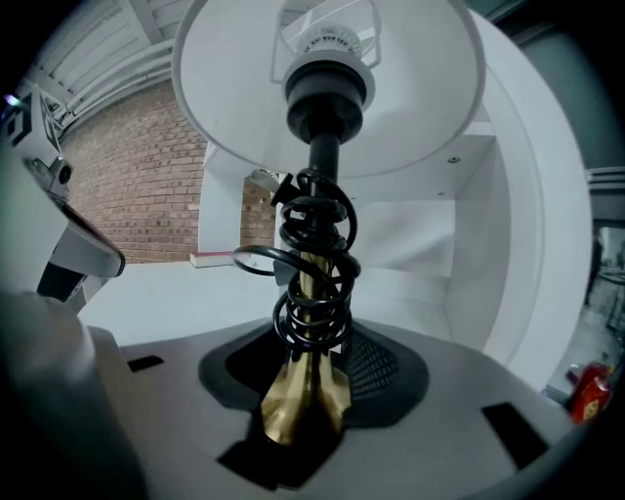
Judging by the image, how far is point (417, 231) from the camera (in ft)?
1.258

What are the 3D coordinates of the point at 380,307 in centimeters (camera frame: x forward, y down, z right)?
(26.7, 12.0, 13.6)

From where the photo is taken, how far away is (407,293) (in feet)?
0.951

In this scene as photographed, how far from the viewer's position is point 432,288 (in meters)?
0.257

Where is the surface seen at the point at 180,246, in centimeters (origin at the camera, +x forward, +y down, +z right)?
(83.0, -0.3, -91.8)

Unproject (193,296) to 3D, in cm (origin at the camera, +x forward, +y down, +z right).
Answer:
(27.6, 11.3, -27.0)

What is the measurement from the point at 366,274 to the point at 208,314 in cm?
35.6

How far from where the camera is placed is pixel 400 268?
427 mm

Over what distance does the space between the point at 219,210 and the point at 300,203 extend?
838 millimetres

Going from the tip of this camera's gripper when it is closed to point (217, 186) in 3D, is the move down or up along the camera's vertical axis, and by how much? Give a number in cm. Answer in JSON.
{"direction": "up", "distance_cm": 38.6}

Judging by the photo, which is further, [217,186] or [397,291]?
[217,186]

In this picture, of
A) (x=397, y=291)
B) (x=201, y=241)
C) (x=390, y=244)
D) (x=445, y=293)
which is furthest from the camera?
(x=201, y=241)

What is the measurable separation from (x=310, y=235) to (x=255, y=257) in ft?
2.182

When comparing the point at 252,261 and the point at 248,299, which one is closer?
the point at 248,299

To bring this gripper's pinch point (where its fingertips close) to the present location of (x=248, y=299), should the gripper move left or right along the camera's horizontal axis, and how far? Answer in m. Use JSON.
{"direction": "left", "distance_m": 0.134}

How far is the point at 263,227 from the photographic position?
95.1 cm

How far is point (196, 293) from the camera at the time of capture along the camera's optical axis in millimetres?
294

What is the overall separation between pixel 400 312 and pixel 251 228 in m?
0.927

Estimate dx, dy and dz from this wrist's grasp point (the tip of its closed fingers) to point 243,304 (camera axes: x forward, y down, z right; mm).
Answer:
(171, 65, -134)

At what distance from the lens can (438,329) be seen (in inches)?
6.72

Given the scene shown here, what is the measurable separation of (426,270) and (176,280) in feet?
2.407

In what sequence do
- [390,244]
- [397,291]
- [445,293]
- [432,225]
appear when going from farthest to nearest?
[390,244] > [432,225] > [397,291] > [445,293]

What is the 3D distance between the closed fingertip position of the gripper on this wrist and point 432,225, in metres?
0.429

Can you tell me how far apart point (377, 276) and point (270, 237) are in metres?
0.779

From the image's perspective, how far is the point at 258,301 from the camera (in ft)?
0.974

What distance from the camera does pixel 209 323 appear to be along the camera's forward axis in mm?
194

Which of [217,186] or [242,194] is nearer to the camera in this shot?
[217,186]
